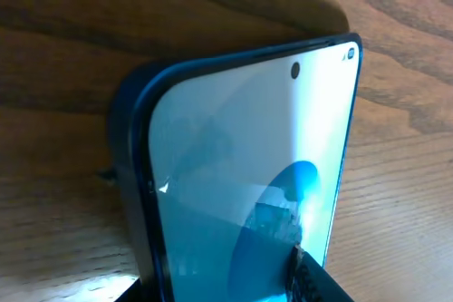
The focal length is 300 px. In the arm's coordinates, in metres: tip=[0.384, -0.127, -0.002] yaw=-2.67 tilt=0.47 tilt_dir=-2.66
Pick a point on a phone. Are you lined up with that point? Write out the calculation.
Phone: pixel (229, 122)
Going straight down, the gripper lands at: (235, 267)
Error right in the image ≈ -0.005 m
Error up in the image ≈ 0.052 m
Image right, in the arm's axes = (cos(yaw), sin(yaw)) = (cos(-2.67), sin(-2.67)) = (-0.891, -0.454)
Image up, in the arm's axes = (-sin(yaw), cos(yaw)) = (0.454, -0.891)
Move = error right × image right + error up × image up = -0.005 × (-0.891, -0.454) + 0.052 × (0.454, -0.891) = (0.028, -0.044) m
Goal = tip + move = (0.384, -0.127) + (0.028, -0.044) = (0.412, -0.171) m
Distance to move = √(0.028² + (-0.044)²) = 0.052 m
Lined up (within 0.02 m)? 0.052 ≥ 0.02, so no
